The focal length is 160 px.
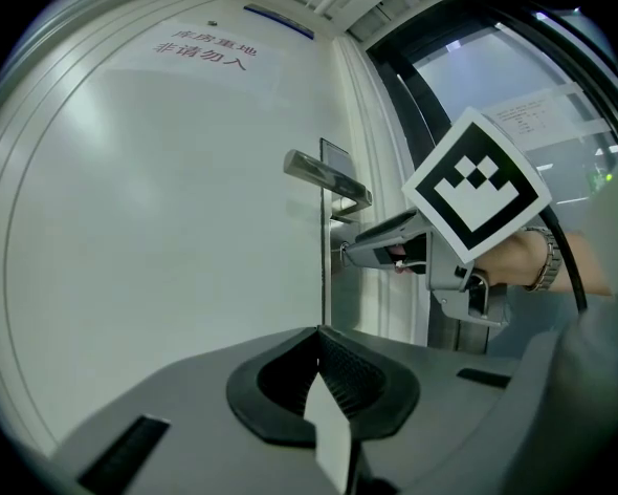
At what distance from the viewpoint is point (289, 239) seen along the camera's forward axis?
0.193 m

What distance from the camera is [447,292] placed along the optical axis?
11.0 cm

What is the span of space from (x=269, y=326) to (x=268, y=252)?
0.084 meters

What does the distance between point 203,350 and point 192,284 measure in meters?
0.066

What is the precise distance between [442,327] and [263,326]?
51.5 cm

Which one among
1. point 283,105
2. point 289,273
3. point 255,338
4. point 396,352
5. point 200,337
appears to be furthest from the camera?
point 283,105

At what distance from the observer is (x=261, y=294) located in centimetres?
16.5

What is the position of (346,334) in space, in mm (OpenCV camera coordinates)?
(23, 54, 89)

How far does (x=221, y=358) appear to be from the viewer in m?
0.062

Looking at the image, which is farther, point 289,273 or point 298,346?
point 289,273

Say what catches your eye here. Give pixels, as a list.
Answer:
- printed sign (204,51)

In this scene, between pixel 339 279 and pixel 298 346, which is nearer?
pixel 298 346

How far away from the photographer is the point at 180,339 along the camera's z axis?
113 millimetres

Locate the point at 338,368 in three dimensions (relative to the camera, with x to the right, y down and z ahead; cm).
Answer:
(1.7, 7.0, 7.7)

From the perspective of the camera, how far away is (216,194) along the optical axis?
5.95 inches

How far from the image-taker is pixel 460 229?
6.8 cm

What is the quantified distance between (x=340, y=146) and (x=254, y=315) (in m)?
0.316

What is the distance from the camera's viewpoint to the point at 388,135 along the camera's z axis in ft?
1.032
